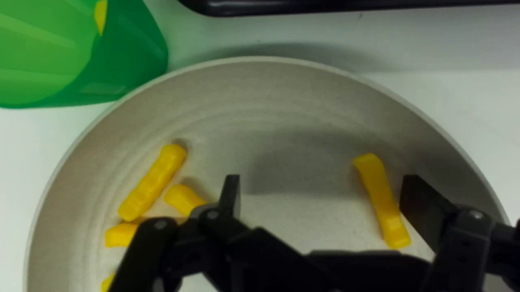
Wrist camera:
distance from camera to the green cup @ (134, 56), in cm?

13.5cm

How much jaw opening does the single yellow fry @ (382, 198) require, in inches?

0.5in

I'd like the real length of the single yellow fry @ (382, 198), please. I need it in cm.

5.6cm

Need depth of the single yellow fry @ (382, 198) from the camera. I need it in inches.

6.4in

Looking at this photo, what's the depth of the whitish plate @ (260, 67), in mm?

144mm

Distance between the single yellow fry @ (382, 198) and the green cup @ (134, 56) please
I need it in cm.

14.5cm

